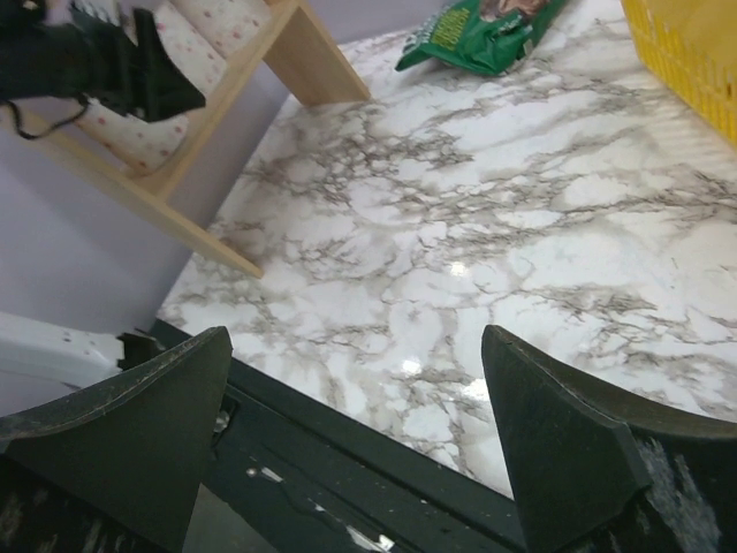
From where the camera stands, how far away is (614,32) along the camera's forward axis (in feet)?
1.953

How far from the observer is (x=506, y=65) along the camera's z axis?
25.78 inches

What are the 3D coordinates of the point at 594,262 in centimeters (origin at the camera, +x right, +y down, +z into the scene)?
(22.9, -1.7, 46.2)

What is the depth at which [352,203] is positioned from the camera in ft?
2.353

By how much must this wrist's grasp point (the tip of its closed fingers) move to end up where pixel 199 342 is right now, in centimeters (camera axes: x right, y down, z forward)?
(-4.2, -0.2, -2.3)

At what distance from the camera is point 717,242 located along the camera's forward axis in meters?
0.408

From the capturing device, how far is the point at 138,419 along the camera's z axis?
0.092 m

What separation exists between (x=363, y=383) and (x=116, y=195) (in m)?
0.471

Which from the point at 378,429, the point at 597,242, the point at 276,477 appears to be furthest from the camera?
the point at 276,477

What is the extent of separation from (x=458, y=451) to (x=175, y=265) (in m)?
0.723

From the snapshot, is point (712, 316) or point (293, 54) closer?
point (712, 316)

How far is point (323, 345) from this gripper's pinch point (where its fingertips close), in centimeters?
46.9

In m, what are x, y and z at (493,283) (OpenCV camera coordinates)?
(0.139, 0.006, 0.514)

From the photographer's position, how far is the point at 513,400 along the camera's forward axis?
0.119m

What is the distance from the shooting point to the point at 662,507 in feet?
0.197

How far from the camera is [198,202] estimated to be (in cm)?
93.6

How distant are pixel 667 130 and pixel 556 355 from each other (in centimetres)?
28.0

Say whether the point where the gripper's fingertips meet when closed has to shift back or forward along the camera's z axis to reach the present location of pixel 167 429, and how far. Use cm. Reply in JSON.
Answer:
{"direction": "back", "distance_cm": 4.5}

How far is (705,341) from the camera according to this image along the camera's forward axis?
0.378 metres

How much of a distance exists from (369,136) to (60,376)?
0.573 metres

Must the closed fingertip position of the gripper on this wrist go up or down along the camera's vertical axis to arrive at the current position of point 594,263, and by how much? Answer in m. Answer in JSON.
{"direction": "up", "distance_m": 0.036}

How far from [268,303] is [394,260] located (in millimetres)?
226

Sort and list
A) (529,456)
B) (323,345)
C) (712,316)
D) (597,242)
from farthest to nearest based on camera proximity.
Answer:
(323,345) → (597,242) → (712,316) → (529,456)

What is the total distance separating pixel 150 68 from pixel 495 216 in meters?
0.405

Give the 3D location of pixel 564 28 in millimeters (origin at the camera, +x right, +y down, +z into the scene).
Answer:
(281, -365, 650)

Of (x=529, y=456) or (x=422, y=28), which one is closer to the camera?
(x=529, y=456)

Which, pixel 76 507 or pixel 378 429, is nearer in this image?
pixel 76 507
